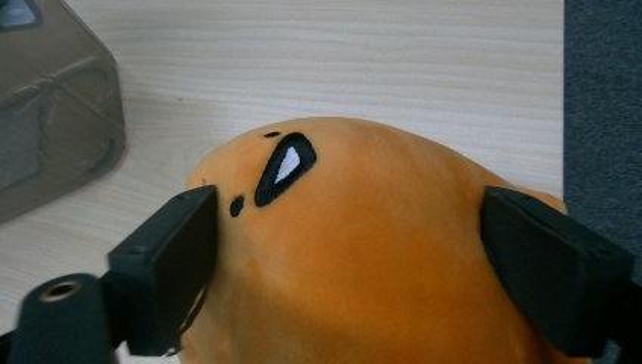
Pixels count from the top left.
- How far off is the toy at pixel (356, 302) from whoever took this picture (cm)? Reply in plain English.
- From the lens, the toy at pixel (356, 302) is about 6.8 cm away.
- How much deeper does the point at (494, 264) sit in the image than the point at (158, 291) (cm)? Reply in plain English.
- The depth of the point at (494, 264) exceeds that of the point at (158, 291) by 2.2 cm.
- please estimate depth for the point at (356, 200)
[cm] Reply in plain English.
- From where the picture was taken, the point at (356, 200) is about 7.8 cm away.
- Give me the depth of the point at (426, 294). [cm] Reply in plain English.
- The range from the camera to the point at (426, 294) is 7.0 cm.
